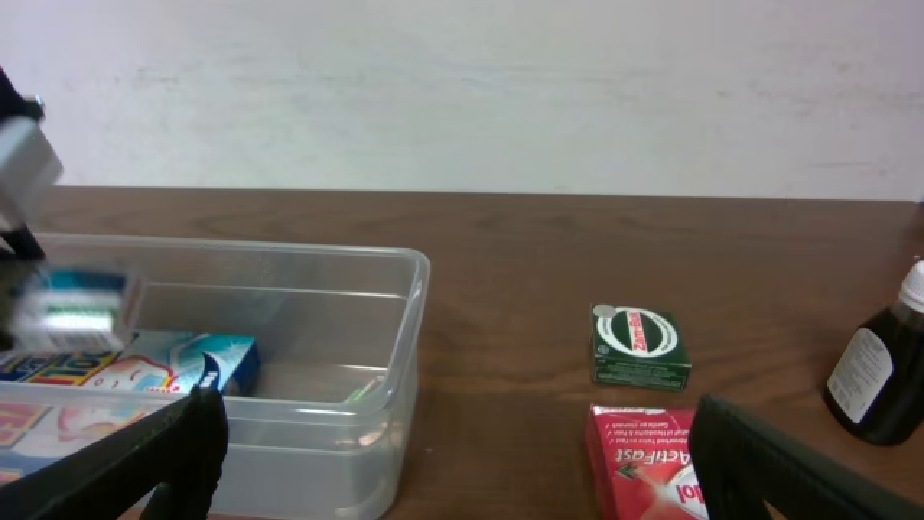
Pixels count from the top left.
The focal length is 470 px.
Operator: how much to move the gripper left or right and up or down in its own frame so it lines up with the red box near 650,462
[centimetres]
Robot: Right: 9.6 centimetres / down: 11.9 centimetres
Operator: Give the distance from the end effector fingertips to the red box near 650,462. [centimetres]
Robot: Around 18.3 centimetres
